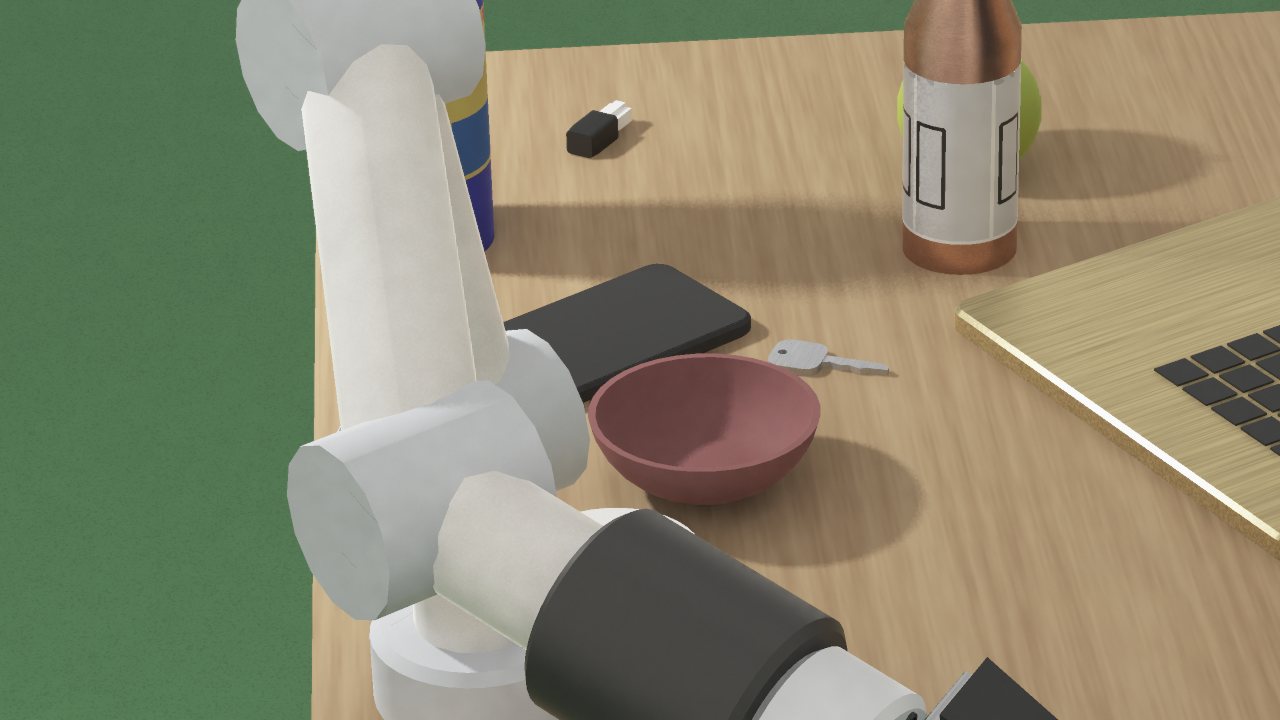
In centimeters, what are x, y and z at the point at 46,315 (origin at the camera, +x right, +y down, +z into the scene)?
(-45.2, -3.4, 311.6)

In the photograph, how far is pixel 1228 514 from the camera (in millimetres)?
1603

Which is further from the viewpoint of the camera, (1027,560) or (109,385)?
(109,385)

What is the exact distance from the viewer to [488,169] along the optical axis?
5.938 feet

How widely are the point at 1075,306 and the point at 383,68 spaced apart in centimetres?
44.4

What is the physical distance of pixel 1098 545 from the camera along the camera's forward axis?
159.8 cm

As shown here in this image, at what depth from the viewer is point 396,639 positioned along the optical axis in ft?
4.888

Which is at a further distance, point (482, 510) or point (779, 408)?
point (779, 408)

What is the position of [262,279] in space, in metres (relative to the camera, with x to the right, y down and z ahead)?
(-0.291, -0.062, 3.157)

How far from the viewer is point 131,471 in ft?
9.560

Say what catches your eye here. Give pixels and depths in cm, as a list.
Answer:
- key [816, 359]: 172.3 cm

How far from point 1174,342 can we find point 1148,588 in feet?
0.564

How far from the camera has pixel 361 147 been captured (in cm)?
137.8

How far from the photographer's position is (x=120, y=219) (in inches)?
127.96

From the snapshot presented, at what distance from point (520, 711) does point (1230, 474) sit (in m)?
0.321

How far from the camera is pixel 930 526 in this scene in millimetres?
1613

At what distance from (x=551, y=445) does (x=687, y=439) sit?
0.740 ft

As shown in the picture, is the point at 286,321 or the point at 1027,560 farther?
the point at 286,321
